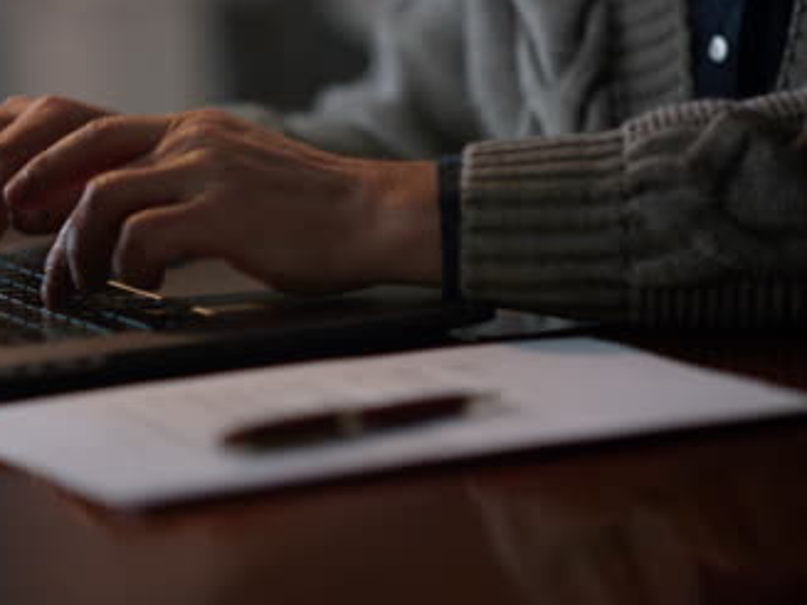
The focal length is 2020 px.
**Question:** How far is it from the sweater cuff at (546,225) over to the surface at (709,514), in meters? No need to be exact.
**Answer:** approximately 0.27 meters

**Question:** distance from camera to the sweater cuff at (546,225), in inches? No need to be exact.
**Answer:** approximately 38 inches

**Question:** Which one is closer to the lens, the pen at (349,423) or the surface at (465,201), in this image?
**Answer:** the pen at (349,423)

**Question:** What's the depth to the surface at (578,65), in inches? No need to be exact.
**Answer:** approximately 54 inches

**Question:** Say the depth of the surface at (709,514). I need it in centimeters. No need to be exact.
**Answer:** approximately 71 centimeters

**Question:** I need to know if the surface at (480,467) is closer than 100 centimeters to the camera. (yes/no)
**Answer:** yes

